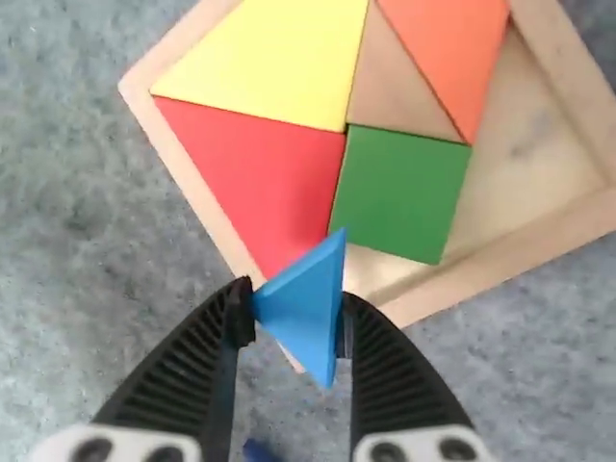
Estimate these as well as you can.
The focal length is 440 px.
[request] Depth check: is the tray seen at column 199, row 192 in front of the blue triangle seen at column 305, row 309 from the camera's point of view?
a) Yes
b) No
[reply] b
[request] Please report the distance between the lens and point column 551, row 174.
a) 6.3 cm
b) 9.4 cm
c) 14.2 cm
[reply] c
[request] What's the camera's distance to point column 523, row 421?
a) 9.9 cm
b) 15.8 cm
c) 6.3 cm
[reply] b
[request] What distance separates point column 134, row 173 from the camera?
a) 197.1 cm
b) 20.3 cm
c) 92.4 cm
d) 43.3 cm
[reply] b
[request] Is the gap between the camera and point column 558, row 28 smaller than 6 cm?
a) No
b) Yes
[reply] a
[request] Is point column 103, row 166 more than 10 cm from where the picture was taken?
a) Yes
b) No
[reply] a
